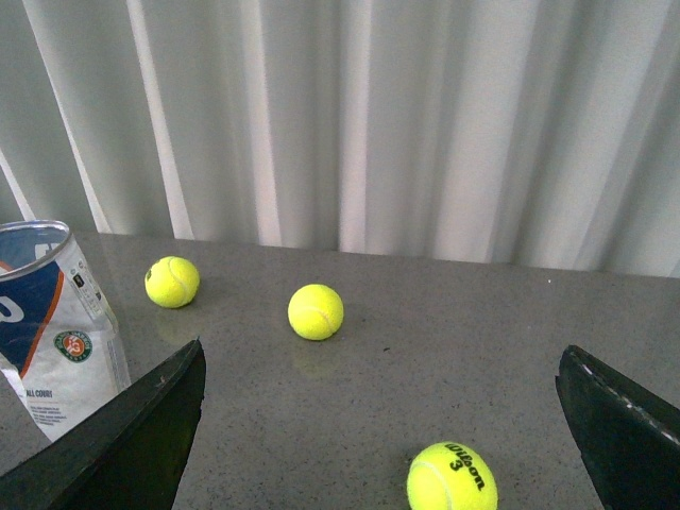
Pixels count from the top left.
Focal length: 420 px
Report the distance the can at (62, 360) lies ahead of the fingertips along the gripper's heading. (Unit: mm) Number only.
136
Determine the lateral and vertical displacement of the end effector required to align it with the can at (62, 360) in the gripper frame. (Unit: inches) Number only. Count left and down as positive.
7.8, 5.2
